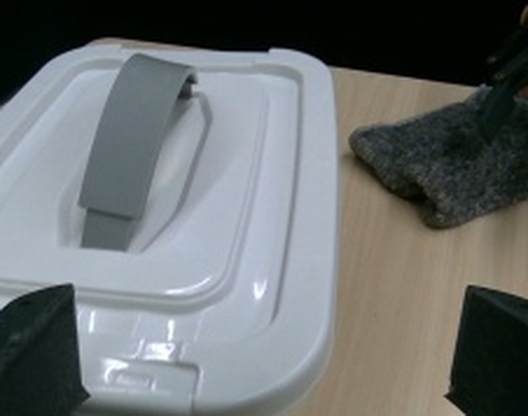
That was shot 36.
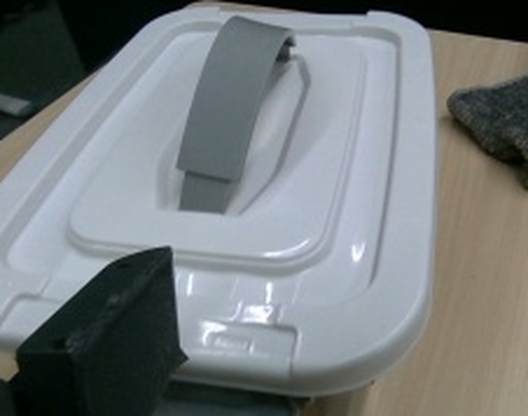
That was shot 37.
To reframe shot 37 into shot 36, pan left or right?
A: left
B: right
B
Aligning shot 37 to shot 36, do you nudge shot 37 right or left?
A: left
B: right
A
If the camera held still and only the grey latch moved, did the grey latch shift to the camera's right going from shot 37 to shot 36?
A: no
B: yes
A
